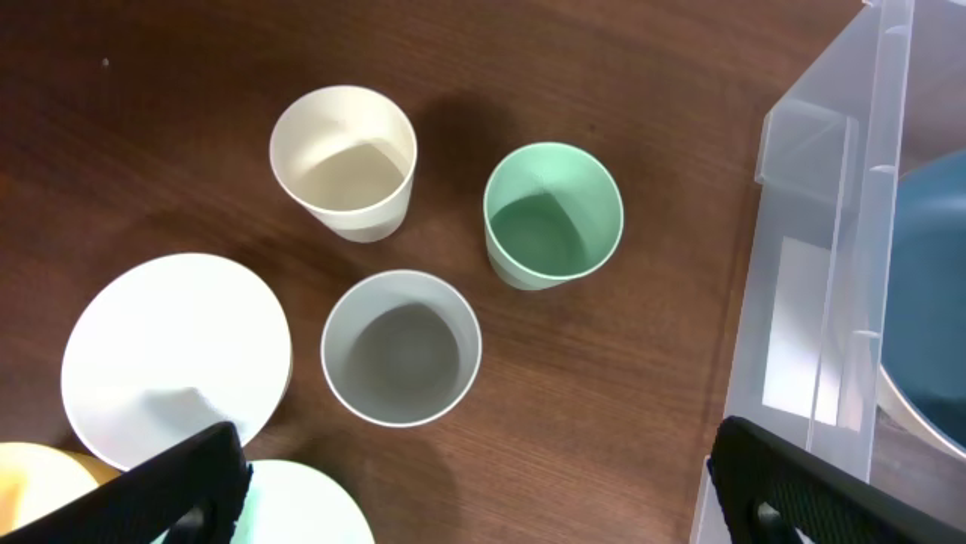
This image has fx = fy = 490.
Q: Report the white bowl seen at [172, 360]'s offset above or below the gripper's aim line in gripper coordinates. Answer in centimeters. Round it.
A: The TCP, moving up or down in the gripper's frame to center on the white bowl seen at [172, 360], needs to go 11 centimeters down.
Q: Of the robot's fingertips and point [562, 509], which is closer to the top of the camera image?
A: The robot's fingertips are closer to the top edge than point [562, 509].
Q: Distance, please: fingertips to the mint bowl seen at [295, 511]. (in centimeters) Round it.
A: That's about 25 centimeters.
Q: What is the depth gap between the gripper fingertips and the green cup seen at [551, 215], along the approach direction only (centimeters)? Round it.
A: About 25 centimeters, forward only.
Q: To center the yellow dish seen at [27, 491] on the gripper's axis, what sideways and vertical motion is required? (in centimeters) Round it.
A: It's 26 centimeters left and 16 centimeters down in the gripper's frame.
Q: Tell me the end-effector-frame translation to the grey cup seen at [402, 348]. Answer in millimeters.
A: The hand-frame displacement from the fingertips to the grey cup seen at [402, 348] is 54 millimeters left, 112 millimeters down and 196 millimeters forward.
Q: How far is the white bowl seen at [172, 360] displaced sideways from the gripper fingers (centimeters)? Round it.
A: From here, 20 centimeters left.
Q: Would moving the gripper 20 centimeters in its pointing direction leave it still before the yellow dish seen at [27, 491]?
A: no
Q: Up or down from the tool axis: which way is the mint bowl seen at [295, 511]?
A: In the end effector's frame, pointing straight at the mint bowl seen at [295, 511] requires the gripper to move down.
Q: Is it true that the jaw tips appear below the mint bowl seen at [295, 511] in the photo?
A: No.
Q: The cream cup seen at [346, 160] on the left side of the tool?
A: yes
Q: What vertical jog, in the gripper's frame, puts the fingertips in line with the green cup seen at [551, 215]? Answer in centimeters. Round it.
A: The gripper's vertical error to the green cup seen at [551, 215], expressed in its own frame, is 4 centimeters down.
